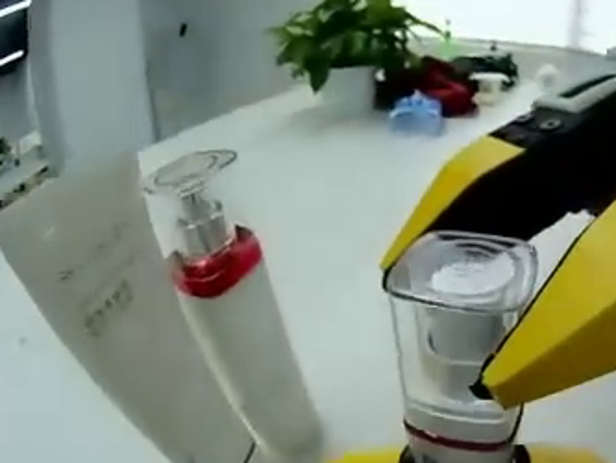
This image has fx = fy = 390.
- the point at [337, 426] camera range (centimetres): 22
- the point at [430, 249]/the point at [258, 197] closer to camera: point at [430, 249]
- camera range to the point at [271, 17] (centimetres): 240
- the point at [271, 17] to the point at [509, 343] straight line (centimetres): 278
